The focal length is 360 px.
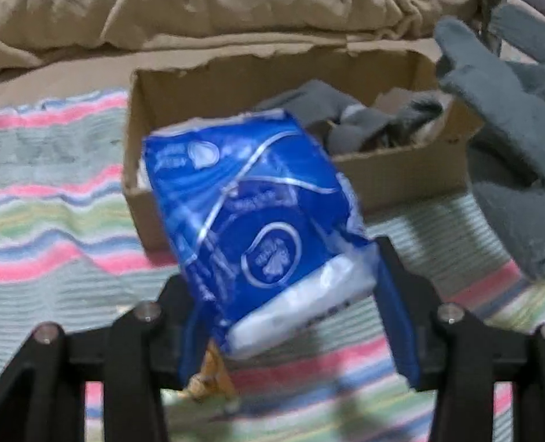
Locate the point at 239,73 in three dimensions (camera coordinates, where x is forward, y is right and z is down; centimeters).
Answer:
(26.0, -2.7, -11.4)

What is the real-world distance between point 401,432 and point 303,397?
0.06 meters

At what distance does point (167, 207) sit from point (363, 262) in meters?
0.06

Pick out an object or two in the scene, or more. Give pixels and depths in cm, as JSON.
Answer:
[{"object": "striped blanket", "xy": [9, 246], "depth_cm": 22.1}, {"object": "small yellow-printed packet", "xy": [212, 379], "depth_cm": 15.3}, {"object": "blue tissue pack", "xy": [261, 229], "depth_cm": 9.7}]

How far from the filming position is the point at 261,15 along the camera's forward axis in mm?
418

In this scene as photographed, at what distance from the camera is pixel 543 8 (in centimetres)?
79.3

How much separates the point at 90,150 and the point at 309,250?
0.26 metres

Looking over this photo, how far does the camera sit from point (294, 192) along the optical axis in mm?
104

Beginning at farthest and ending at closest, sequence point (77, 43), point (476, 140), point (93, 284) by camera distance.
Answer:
point (77, 43), point (93, 284), point (476, 140)

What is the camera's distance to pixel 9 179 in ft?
0.85

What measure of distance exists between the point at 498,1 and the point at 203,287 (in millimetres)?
601

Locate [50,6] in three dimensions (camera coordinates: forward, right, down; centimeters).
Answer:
(32.5, -29.2, -25.3)

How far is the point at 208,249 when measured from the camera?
0.09 metres

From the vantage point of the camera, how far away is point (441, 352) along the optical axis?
70 millimetres

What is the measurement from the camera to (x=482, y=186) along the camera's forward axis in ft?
0.40

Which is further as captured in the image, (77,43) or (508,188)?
(77,43)

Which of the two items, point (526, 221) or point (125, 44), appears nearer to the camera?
point (526, 221)

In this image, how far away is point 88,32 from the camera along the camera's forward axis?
0.37 m
